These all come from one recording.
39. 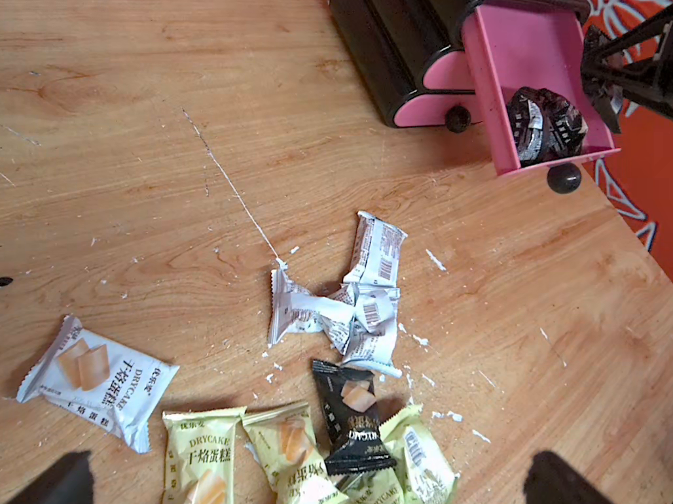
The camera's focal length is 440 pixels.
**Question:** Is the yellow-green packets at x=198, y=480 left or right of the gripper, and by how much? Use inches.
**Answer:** left: 2.5 inches

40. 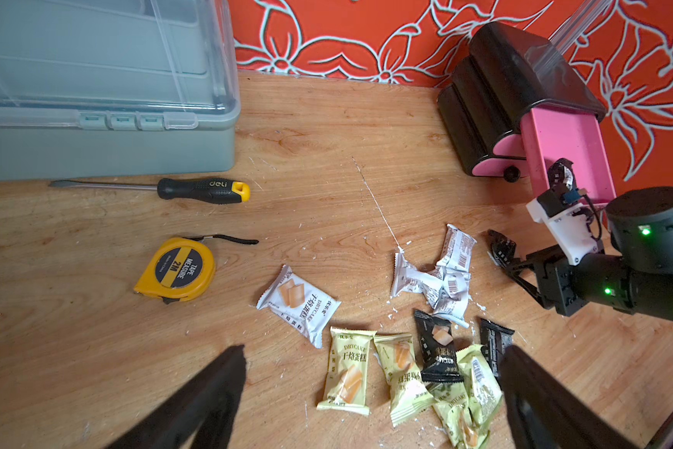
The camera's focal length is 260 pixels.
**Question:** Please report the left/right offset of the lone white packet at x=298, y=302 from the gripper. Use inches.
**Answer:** left: 3.2 inches

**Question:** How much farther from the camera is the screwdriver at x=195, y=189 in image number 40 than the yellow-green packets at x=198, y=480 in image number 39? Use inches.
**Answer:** 1.9 inches

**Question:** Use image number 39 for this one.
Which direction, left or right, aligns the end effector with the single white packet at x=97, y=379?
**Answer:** left

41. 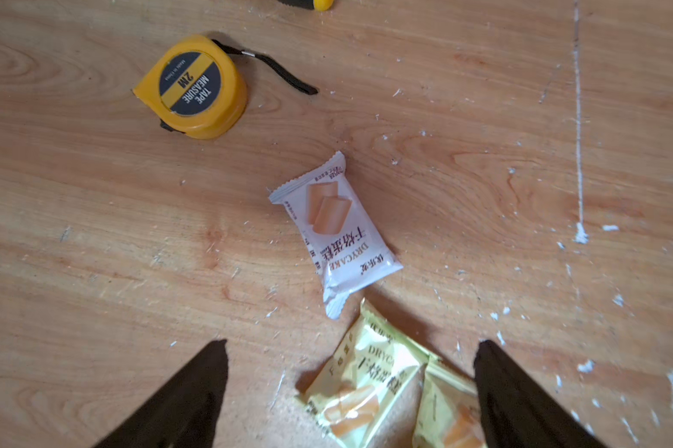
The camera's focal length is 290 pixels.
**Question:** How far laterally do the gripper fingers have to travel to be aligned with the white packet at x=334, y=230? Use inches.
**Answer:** left: 0.3 inches

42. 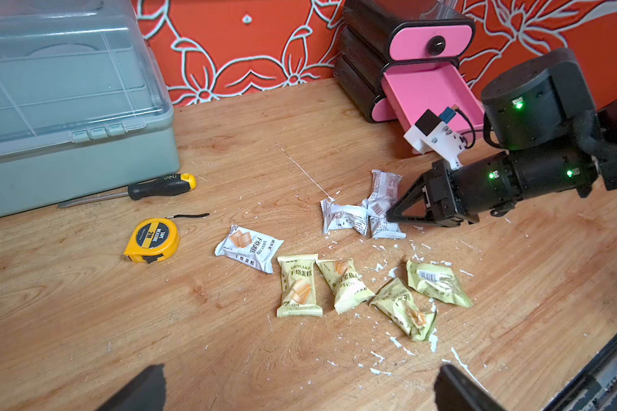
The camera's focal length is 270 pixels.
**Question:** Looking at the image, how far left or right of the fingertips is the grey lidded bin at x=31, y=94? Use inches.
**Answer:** left: 11.7 inches

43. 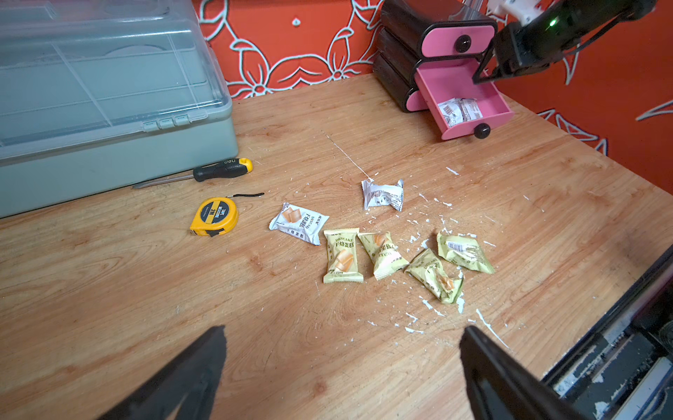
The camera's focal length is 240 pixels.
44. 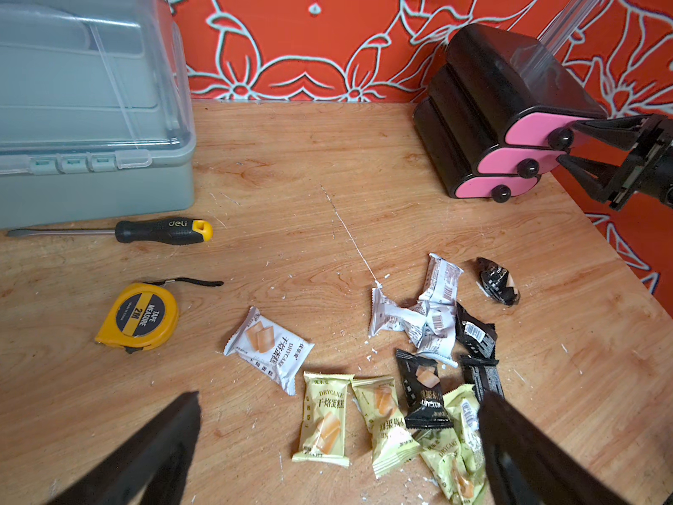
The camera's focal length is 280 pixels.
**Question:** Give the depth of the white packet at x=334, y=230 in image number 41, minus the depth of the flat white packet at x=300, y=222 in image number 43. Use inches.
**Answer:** -7.4 inches

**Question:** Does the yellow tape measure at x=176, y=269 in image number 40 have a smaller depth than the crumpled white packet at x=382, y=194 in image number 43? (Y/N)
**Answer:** Y

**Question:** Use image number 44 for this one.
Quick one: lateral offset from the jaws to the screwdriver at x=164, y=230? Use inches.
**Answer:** left: 7.7 inches

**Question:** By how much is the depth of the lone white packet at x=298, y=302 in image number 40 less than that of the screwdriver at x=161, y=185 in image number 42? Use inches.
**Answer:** 4.8 inches

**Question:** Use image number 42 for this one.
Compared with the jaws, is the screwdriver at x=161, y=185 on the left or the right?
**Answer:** left

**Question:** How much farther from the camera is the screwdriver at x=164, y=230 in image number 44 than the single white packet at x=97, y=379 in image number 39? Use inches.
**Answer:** 1.9 inches

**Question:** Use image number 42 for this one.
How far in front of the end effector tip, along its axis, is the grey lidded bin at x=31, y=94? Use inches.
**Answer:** approximately 10.6 inches

